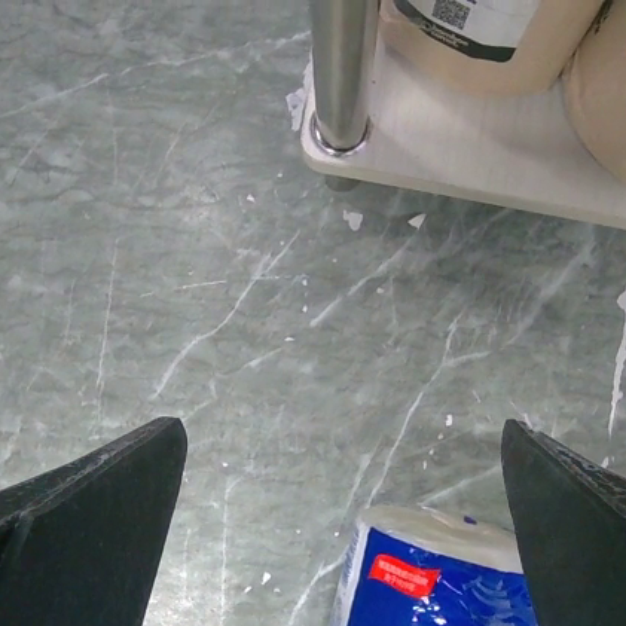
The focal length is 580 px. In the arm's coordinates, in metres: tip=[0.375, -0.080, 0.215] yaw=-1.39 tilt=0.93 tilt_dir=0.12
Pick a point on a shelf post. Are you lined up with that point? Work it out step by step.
Shelf post: pixel (344, 23)
Where the gripper would land if lowered vertically: (346, 412)
Offset right in the image ≈ -0.006 m
Offset up in the image ≈ 0.131 m
Image right, in the arm's axes = (cos(yaw), sin(yaw)) = (cos(-1.39), sin(-1.39)) = (0.180, -0.984)
Image up, in the arm's axes = (-sin(yaw), cos(yaw)) = (0.984, 0.180)
Move = offset right * image right + offset up * image up = -0.006 * (0.180, -0.984) + 0.131 * (0.984, 0.180) = (0.128, 0.029) m
Goal = tip + move = (0.375, -0.080) + (0.128, 0.029) = (0.503, -0.051) m
Length of the move = sqrt(0.128^2 + 0.029^2) = 0.131 m
Lined up (within 0.02 m)? 0.131 >= 0.02, so no
